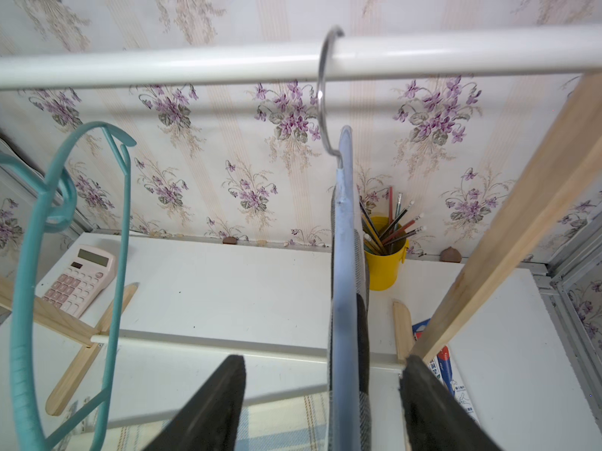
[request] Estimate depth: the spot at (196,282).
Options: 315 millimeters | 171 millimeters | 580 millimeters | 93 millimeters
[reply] 580 millimeters
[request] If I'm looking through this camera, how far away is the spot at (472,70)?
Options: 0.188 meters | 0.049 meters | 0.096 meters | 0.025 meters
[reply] 0.096 meters
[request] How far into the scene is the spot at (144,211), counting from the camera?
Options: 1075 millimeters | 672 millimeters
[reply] 672 millimeters
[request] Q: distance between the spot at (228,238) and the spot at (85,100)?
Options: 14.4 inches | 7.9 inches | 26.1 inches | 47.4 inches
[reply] 14.4 inches
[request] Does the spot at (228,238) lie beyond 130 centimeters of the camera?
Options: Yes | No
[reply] No
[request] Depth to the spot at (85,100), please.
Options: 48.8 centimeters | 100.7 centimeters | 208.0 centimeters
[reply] 48.8 centimeters
